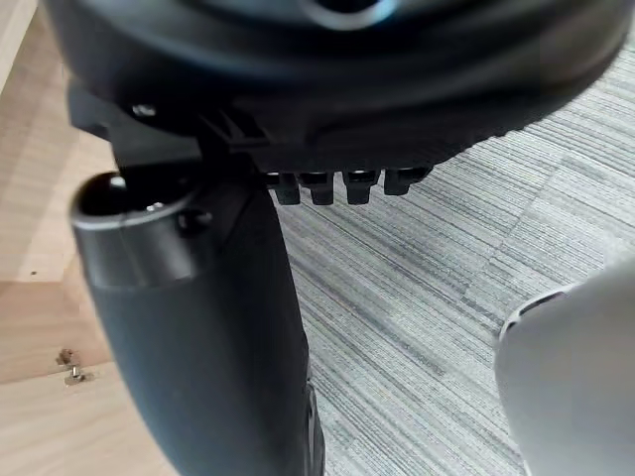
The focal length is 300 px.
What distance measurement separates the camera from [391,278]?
588 millimetres

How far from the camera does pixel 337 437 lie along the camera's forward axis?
603mm

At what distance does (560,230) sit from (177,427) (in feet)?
1.960

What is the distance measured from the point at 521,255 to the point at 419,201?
0.194m

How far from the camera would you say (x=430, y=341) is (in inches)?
21.62

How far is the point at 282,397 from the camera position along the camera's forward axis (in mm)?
64

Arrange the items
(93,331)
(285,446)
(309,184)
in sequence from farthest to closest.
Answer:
(93,331) > (309,184) > (285,446)

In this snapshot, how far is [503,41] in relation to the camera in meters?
0.042

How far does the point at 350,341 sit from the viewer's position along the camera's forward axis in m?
0.610

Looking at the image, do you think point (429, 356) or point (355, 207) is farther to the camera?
point (355, 207)

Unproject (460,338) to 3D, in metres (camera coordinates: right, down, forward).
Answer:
(0.241, 0.172, 0.529)

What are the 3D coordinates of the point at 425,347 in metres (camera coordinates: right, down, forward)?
(0.185, 0.196, 0.551)

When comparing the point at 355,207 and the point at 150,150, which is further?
the point at 355,207

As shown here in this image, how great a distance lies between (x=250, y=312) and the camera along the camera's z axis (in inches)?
2.21

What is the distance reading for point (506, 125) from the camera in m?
0.056

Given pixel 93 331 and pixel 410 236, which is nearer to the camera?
pixel 410 236

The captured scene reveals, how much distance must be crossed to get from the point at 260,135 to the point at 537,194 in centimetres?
58.3

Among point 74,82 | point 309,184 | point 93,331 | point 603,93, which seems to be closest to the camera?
point 74,82

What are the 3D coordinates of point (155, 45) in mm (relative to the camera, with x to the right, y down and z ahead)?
(-23, -27, 41)

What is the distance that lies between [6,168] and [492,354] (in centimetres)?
90.6

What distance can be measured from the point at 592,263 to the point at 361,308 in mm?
386

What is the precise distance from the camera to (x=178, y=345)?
0.050 metres

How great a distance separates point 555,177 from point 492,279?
19.6cm
